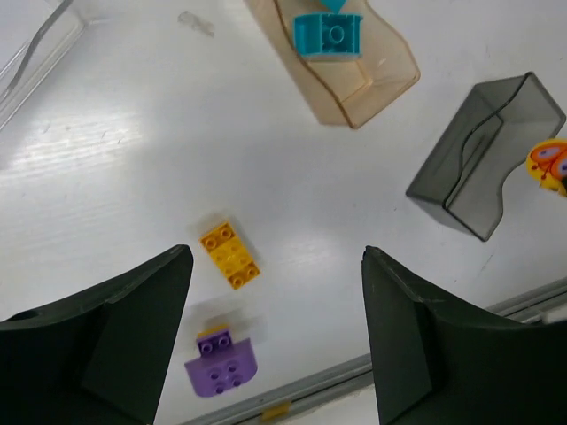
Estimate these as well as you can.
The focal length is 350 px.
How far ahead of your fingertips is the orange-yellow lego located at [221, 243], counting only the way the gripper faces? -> 102 mm
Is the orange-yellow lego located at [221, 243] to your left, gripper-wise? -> yes
